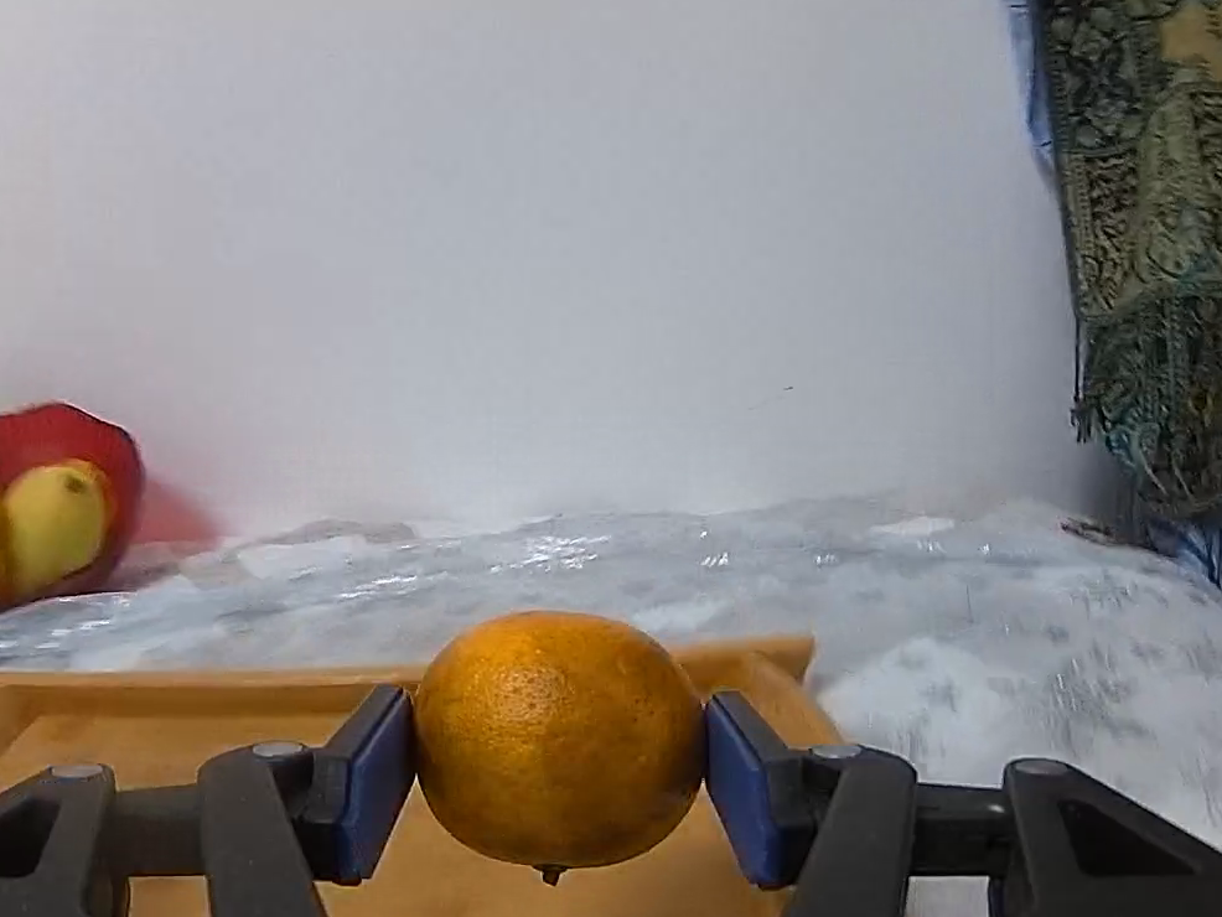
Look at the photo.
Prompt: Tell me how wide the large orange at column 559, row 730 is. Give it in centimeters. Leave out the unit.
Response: 4.1

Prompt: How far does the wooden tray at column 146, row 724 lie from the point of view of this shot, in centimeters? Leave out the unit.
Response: 35.3

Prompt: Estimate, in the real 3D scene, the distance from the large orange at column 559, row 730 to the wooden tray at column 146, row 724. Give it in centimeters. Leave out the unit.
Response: 29.7

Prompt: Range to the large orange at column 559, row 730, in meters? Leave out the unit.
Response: 0.122

